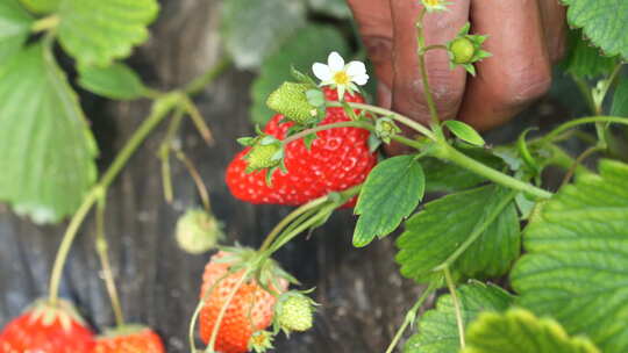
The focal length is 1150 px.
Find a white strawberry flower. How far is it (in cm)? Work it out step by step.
Position in the image: (341, 73)
Endpoints: (312, 67), (368, 80)
Apparent span = sqrt((368 - 312)^2 + (80 - 67)^2) = 57 px
Actual span: about 1.5 cm
Depth = focal length * actual span / apparent span = 1150 * 1.5 / 57 = 30.3 cm
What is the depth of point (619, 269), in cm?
27.7
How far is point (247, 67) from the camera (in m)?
0.477
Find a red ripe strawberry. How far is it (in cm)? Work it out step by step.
Position in the image: (308, 165)
Endpoints: (233, 193), (368, 137)
Apparent span = sqrt((368 - 233)^2 + (193 - 137)^2) = 146 px
Actual span: about 4.1 cm
Depth = focal length * actual span / apparent span = 1150 * 4.1 / 146 = 32.3 cm
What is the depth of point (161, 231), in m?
0.440
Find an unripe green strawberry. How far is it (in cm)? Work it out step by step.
Position in the image: (293, 102)
Endpoints: (275, 91), (315, 119)
Apparent span = sqrt((315 - 275)^2 + (119 - 91)^2) = 49 px
Actual span: about 1.2 cm
Depth = focal length * actual span / apparent span = 1150 * 1.2 / 49 = 28.2 cm
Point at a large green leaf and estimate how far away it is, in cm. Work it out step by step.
Position in the image: (459, 229)
Endpoints: (397, 256), (516, 218)
Apparent span = sqrt((516 - 397)^2 + (256 - 218)^2) = 125 px
Actual span: about 3.6 cm
Depth = focal length * actual span / apparent span = 1150 * 3.6 / 125 = 33.1 cm
